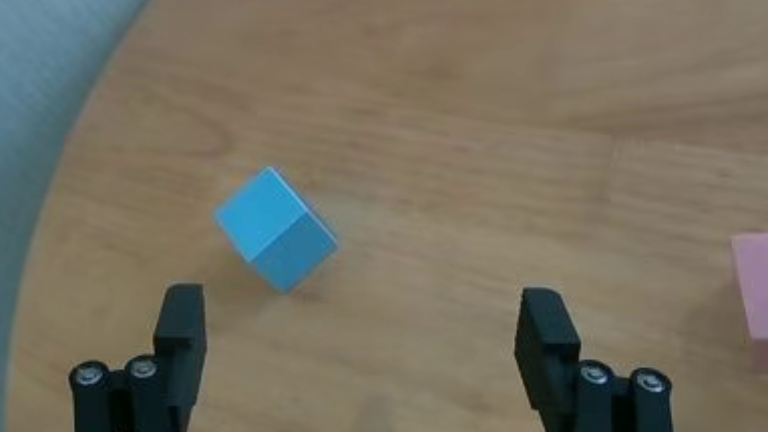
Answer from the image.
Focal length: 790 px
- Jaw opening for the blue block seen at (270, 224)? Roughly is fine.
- 41 millimeters
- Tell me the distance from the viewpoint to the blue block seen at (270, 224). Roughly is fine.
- 295 millimeters
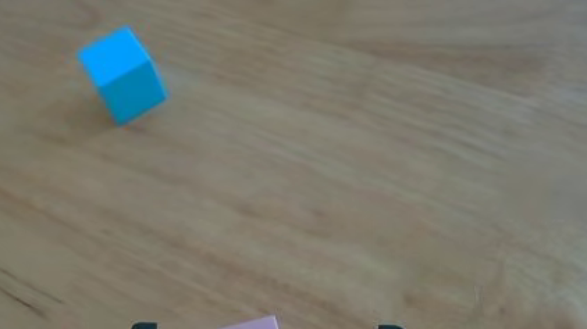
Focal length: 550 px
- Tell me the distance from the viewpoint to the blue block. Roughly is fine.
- 269 millimeters
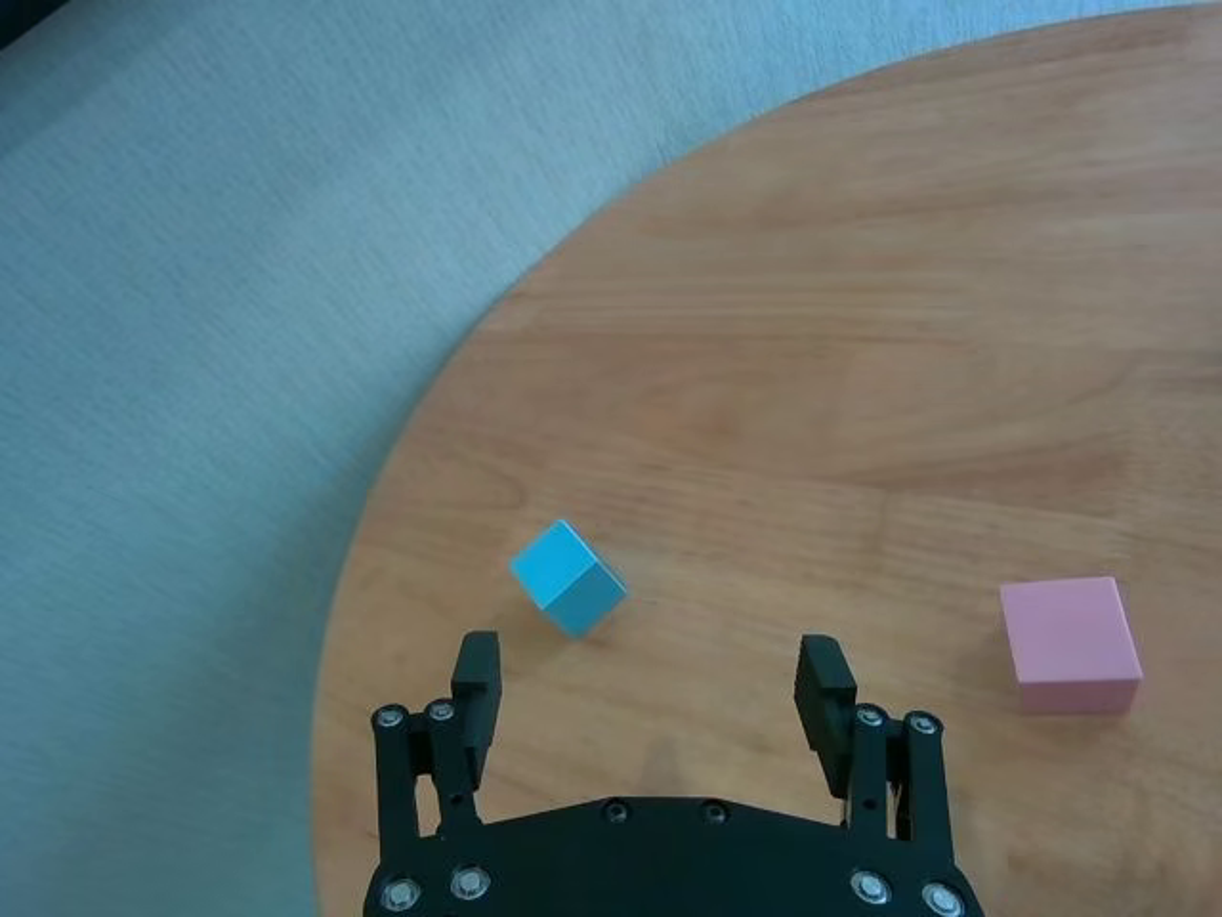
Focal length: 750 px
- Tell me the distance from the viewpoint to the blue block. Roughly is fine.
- 296 millimeters
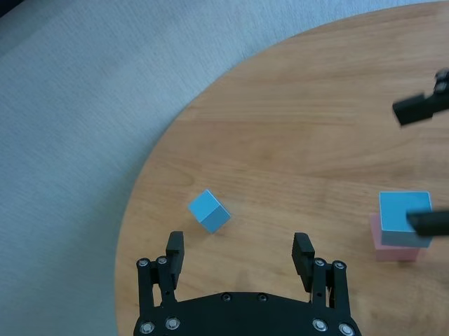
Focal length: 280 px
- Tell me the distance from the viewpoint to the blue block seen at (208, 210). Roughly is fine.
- 295 millimeters
